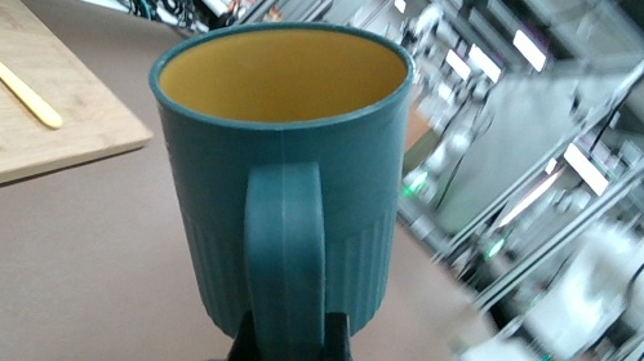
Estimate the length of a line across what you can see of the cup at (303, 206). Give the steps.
Physical span ≈ 6.3 cm
Opposite edges: (187, 234), (399, 184)
Span in the image = √((399 − 187)² + (234 − 184)²) = 218 px
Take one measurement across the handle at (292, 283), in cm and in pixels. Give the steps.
Physical span ≈ 1.7 cm
Opposite edges: (248, 283), (324, 283)
Span in the image = 324 − 248 = 76 px
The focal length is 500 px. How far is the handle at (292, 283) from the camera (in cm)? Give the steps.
Depth = focal length × physical span ÷ span in the image = 500 × 1.7 ÷ 76 = 11.2 cm
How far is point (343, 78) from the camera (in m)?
0.179
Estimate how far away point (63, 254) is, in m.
0.354
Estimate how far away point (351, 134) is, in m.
0.118
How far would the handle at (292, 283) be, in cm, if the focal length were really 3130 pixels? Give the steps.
Depth = focal length × physical span ÷ span in the image = 3130 × 1.7 ÷ 76 = 70.0 cm
